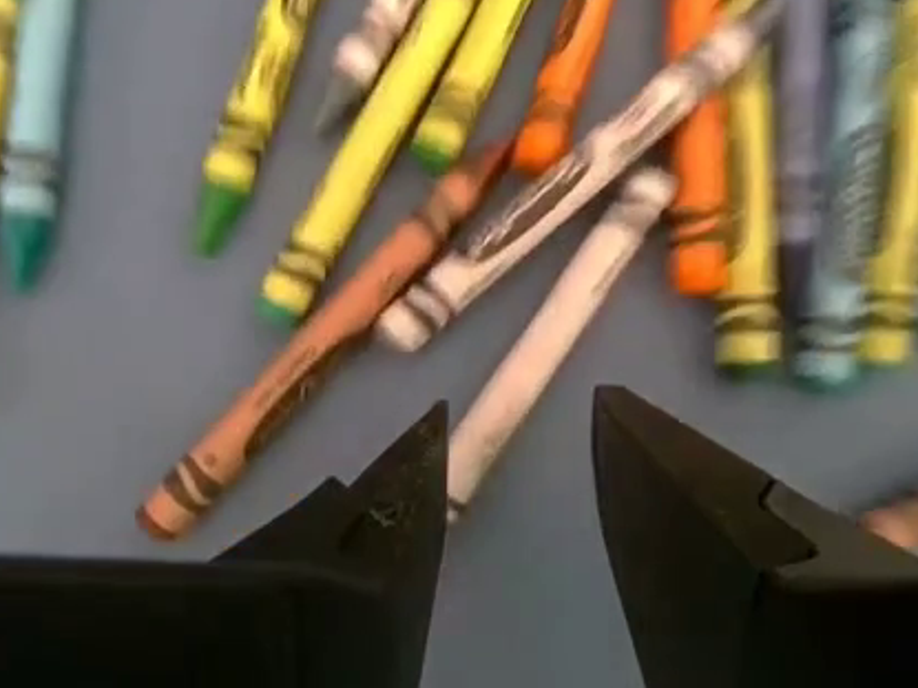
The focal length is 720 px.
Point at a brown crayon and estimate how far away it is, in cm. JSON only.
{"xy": [335, 330], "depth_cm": 12.2}
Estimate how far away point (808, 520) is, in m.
0.065
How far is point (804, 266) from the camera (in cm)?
12.5
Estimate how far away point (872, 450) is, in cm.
12.5
